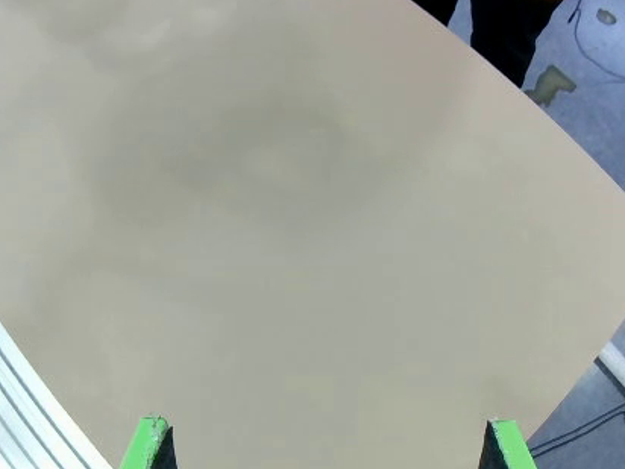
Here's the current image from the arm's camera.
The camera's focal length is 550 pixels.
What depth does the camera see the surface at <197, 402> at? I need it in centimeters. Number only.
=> 49.6
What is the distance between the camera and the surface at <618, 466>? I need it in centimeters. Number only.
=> 129.9
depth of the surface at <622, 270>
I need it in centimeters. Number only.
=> 53.7
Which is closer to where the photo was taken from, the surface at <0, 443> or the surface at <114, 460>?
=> surface at <114, 460>
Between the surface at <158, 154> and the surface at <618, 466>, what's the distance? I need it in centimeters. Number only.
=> 147.3
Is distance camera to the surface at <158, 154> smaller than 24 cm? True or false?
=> false
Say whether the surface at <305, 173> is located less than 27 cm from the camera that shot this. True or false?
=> false
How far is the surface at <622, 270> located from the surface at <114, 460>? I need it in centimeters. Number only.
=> 57.0
